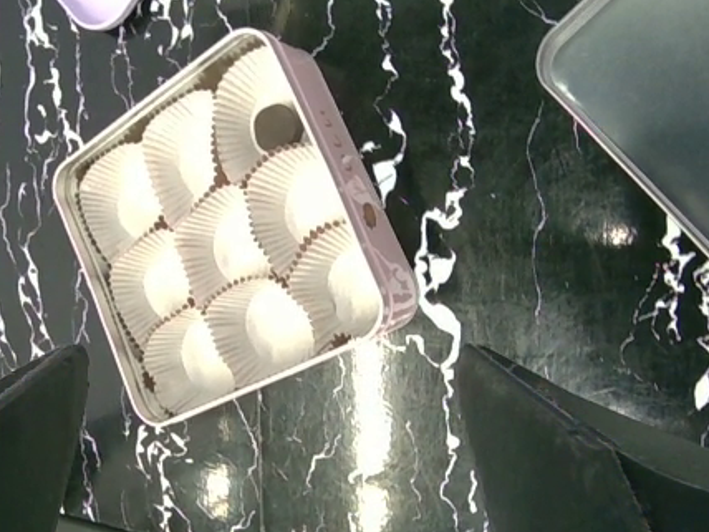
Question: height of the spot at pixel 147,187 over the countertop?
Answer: 2.8 centimetres

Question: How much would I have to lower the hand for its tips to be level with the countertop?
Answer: 23.2 centimetres

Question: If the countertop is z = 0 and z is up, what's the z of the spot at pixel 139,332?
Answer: 3.6 centimetres

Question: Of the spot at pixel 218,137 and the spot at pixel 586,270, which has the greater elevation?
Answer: the spot at pixel 218,137

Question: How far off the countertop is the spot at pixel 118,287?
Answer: 3.9 centimetres

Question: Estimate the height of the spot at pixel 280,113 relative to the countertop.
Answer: 2.1 centimetres

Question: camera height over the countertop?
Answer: 36.0 centimetres

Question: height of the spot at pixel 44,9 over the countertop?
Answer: 0.0 centimetres

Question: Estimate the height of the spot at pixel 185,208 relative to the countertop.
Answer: 2.9 centimetres

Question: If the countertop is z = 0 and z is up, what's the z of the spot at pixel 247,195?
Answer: 3.5 centimetres

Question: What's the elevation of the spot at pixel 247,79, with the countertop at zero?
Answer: 2.9 centimetres

